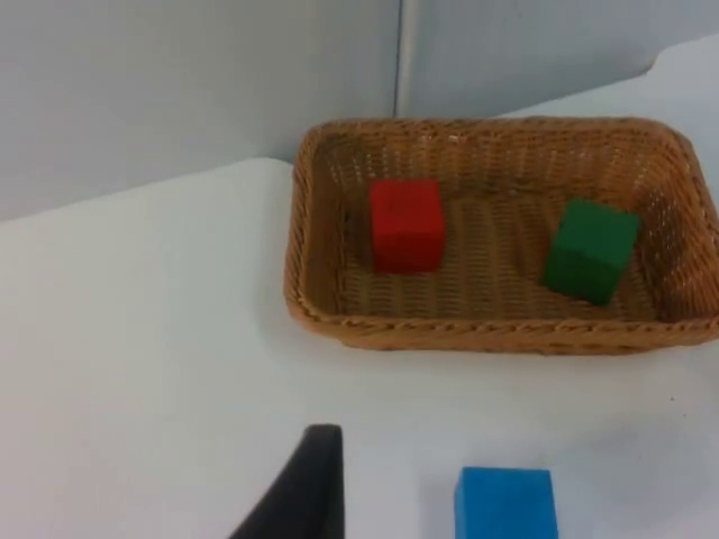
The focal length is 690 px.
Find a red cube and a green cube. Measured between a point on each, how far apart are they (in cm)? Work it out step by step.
Red cube: at (408, 224), depth ~ 47.1 cm
Green cube: at (592, 244), depth ~ 46.1 cm
Difference in the image plane ~ 12.3 cm
Depth difference = 47.1 - 46.1 = 1.0 cm
Straight-line distance = sqrt(difference in the image plane**2 + depth difference**2) = sqrt(12.3**2 + 1.0**2) = 12.3 cm
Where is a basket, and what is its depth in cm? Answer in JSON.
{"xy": [508, 174], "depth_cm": 54.6}
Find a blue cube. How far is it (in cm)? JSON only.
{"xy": [500, 502], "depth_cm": 37.4}
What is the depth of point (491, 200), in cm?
55.2
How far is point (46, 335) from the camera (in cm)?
48.8
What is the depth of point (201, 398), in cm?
46.2
